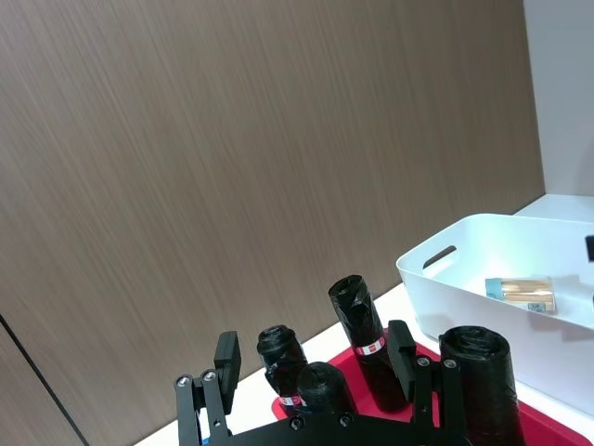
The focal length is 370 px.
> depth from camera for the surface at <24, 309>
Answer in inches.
17.0 inches
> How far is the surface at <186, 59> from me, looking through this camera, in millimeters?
475 millimeters
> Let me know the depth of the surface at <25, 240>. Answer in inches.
16.7 inches
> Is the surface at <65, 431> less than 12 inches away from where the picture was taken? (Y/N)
N
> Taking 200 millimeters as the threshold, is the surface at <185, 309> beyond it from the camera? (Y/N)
Y
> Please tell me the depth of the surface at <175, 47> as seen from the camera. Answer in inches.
18.4 inches
